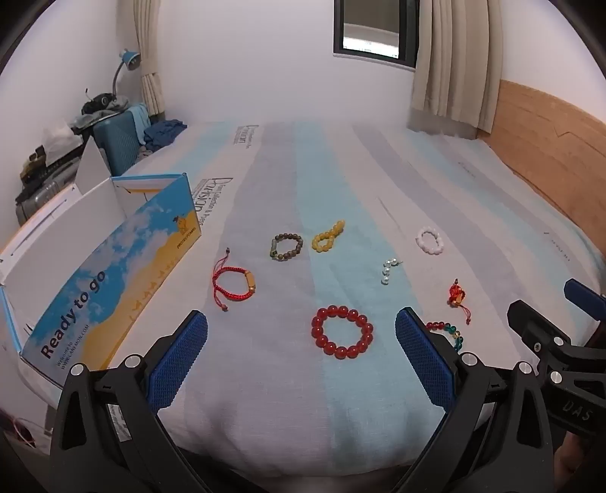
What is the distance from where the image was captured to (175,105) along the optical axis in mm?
1012

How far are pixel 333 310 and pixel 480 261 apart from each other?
1.080 feet

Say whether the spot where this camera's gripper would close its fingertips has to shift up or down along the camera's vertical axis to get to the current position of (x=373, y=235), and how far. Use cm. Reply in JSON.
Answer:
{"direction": "up", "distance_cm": 6.0}

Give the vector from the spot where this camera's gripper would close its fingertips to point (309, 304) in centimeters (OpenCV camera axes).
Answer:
(1.1, 3.6, 16.5)

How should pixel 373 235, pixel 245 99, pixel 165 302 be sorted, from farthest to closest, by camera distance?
pixel 245 99, pixel 373 235, pixel 165 302

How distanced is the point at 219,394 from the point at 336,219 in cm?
36.7

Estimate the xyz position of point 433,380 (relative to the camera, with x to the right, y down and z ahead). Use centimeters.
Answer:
(4.9, 4.9, 6.6)

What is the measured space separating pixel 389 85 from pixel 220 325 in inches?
55.72

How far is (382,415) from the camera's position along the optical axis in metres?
0.184

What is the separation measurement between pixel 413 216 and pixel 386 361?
0.351 m

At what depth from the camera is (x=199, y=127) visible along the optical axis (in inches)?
41.65

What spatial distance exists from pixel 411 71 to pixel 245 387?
61.30 inches

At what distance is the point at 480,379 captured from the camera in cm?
5.1

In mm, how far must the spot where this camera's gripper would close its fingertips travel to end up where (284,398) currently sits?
137

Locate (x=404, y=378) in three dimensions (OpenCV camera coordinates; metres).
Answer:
(0.117, 0.145, 0.216)

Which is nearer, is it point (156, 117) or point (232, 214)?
point (232, 214)

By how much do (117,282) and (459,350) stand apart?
0.438 m

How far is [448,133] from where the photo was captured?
3.889ft

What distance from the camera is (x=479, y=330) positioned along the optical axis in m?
0.250

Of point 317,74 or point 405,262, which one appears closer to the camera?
point 405,262

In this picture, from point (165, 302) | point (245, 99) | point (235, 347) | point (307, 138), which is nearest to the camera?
point (235, 347)

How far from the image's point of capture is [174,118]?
3.493 feet

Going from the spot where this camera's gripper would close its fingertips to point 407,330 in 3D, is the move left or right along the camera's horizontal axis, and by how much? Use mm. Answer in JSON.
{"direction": "right", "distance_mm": 49}

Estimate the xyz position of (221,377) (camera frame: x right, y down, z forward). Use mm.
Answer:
(-85, 136, 211)

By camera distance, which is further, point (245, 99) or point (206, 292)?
point (245, 99)

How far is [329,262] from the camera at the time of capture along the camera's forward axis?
0.358 metres

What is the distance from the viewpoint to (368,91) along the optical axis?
1.055m
